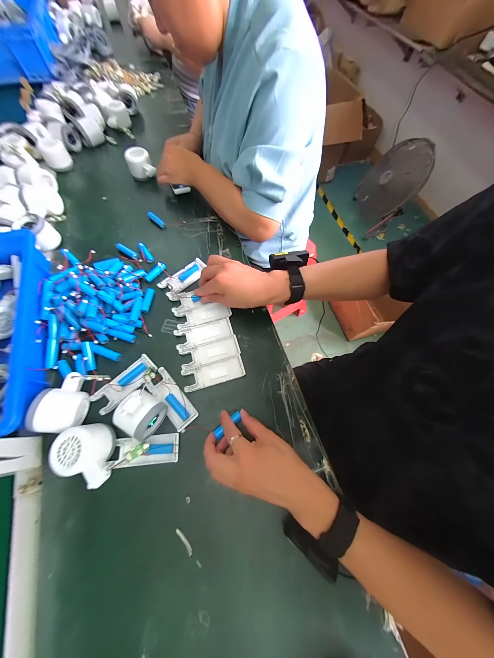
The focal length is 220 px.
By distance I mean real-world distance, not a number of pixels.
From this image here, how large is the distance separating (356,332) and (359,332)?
0.018 m

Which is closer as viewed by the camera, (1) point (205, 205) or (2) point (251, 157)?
(2) point (251, 157)

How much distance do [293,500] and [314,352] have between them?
104.4cm

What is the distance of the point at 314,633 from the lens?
0.914 feet

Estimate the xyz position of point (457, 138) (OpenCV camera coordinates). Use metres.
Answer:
(1.106, -1.005, 1.150)

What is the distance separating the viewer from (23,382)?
1.033 ft

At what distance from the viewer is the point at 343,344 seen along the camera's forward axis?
128.6 centimetres

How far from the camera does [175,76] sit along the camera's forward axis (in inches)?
38.53

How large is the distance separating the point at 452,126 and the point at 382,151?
1024 mm

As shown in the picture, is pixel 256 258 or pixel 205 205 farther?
pixel 256 258

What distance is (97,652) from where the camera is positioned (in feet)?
0.835

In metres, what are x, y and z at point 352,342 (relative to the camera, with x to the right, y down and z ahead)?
(0.622, 0.081, 1.291)

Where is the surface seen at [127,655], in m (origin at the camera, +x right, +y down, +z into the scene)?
(-0.142, 0.386, 0.259)

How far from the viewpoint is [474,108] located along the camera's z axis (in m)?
1.074

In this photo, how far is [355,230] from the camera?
5.478 ft

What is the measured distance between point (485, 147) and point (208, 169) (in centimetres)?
144.7

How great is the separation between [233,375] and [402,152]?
1.812m

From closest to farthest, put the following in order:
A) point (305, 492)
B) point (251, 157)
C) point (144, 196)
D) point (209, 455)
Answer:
point (305, 492), point (209, 455), point (251, 157), point (144, 196)

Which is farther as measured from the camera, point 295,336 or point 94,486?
point 295,336

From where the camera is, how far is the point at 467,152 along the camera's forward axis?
113.5 centimetres

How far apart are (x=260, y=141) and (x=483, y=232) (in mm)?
347

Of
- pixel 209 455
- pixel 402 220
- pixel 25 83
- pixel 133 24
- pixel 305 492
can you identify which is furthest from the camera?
pixel 402 220

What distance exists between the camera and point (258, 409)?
0.368 meters
